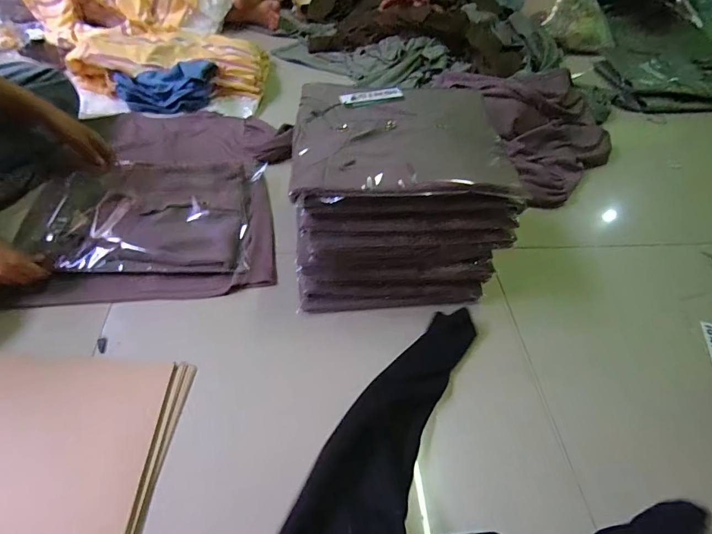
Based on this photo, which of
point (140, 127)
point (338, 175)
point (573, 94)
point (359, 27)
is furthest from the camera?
point (359, 27)

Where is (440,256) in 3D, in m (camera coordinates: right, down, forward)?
(0.118, -0.014, 0.575)

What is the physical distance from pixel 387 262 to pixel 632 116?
3.037 feet

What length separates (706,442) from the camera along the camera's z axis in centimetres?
57.7

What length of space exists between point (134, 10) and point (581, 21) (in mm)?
1389

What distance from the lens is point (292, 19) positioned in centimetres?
129.9

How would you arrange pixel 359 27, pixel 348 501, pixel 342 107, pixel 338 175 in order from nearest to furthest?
pixel 348 501 < pixel 338 175 < pixel 342 107 < pixel 359 27

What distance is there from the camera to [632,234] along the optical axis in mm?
1043

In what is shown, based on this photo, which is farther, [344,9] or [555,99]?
[344,9]

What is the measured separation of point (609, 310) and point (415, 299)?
35.7 centimetres

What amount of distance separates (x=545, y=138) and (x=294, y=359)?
705 mm

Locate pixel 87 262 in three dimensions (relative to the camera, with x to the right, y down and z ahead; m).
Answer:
(-0.396, -0.006, 0.607)

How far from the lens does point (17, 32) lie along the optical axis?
110.5 cm

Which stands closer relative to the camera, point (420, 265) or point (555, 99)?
point (420, 265)

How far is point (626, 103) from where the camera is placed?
3.691 ft

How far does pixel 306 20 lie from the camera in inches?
51.48

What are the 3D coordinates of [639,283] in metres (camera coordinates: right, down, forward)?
(0.473, 0.027, 0.685)

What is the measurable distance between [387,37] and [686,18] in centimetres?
106.1

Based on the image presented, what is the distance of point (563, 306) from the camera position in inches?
29.25

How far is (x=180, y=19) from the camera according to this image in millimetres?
1204

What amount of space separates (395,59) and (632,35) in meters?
1.021

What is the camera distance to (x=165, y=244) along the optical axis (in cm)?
62.8

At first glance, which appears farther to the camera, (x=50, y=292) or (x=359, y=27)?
(x=359, y=27)
